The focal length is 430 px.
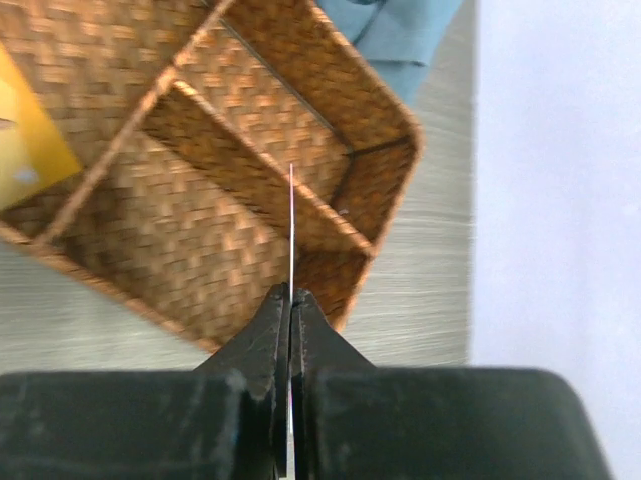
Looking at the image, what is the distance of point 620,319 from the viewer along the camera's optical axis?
1.217 feet

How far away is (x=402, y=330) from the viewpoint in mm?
393

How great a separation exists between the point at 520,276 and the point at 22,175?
1.394 ft

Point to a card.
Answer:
(291, 225)

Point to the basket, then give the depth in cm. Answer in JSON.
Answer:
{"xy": [332, 70], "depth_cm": 28.1}

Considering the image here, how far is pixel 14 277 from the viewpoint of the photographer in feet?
0.714

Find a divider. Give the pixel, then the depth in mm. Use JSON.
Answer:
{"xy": [222, 140], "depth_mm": 227}

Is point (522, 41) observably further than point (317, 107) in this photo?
Yes

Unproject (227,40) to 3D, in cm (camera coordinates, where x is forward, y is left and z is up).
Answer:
(28.7, 6.2, 13.4)

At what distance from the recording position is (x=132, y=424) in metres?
0.030

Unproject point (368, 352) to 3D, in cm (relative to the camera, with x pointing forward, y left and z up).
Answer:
(36.9, -4.0, -9.6)

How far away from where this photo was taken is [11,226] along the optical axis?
0.213 meters

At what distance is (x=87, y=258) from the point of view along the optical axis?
0.781 feet

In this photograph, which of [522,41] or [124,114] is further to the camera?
[522,41]

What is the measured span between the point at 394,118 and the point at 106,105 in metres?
0.179

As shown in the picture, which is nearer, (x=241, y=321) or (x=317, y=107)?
(x=241, y=321)

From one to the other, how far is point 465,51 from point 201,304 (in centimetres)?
37.1

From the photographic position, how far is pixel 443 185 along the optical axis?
428mm

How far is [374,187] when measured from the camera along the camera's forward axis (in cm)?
30.2

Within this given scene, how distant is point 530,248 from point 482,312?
0.278 feet
